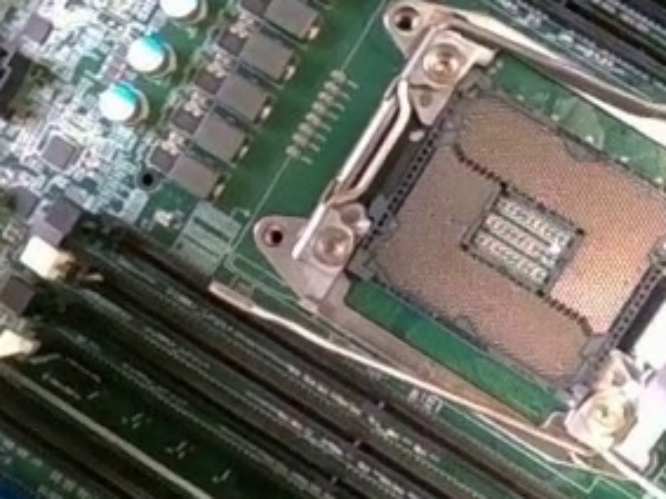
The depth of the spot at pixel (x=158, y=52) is 204 millimetres.
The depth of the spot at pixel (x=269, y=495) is 196 millimetres.
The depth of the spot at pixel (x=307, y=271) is 209 millimetres.
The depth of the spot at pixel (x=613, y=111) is 206 millimetres.
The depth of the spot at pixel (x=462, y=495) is 205 millimetres.
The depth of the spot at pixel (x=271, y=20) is 205 millimetres.
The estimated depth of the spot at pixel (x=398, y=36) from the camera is 207 millimetres.
